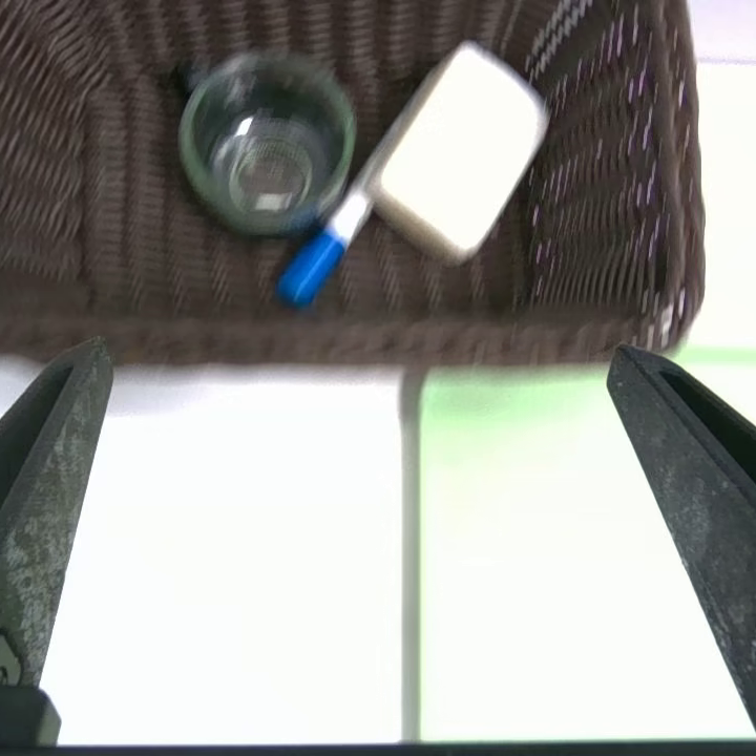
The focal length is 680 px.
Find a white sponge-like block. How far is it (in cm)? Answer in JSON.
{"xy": [455, 152], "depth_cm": 32.3}
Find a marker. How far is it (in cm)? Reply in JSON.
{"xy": [323, 243], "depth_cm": 33.2}
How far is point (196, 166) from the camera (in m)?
0.29
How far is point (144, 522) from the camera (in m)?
0.33
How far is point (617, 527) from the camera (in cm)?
33.7
